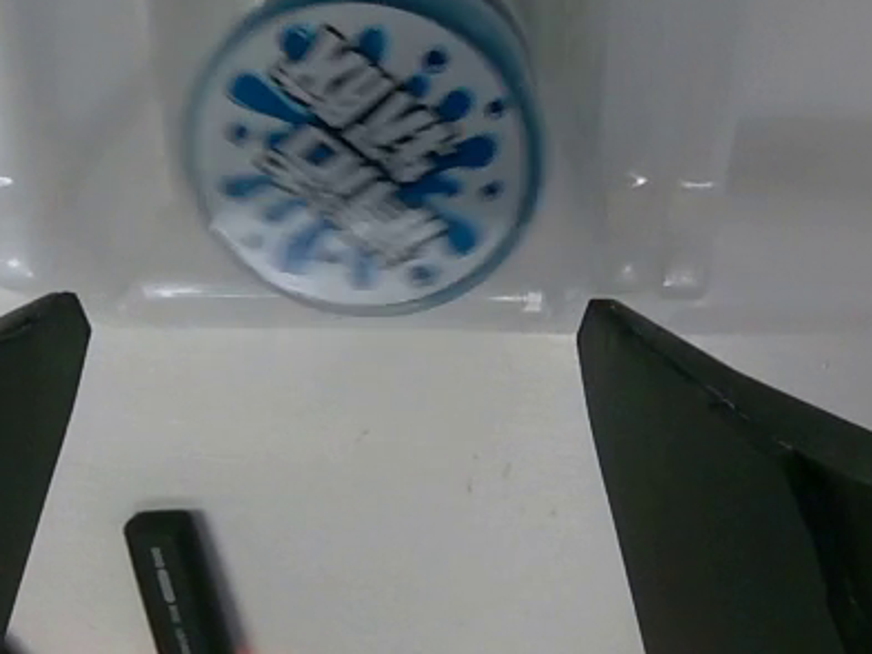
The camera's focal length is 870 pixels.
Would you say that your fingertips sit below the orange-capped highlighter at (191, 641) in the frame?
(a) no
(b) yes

a

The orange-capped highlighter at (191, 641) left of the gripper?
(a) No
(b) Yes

b

